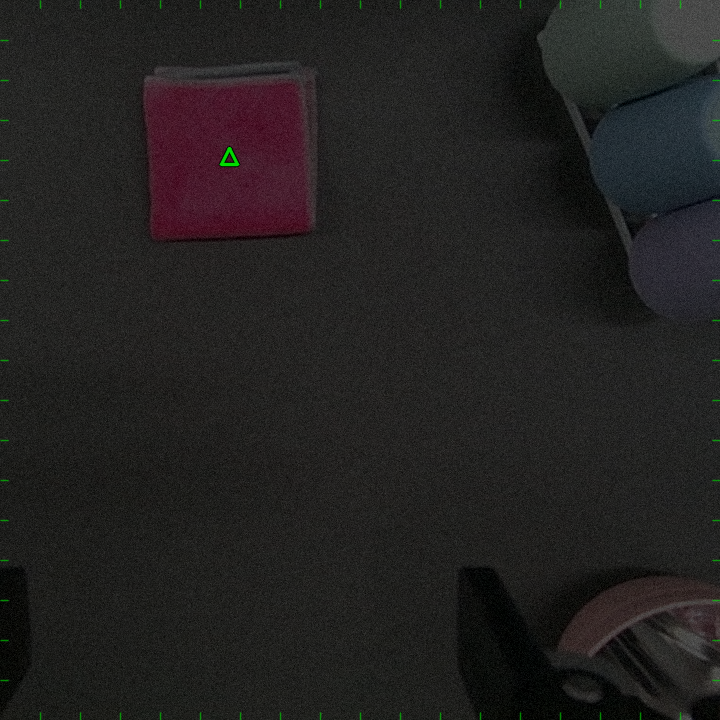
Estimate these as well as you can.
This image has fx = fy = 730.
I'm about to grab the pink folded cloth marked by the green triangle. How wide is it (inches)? ~4.7 inches
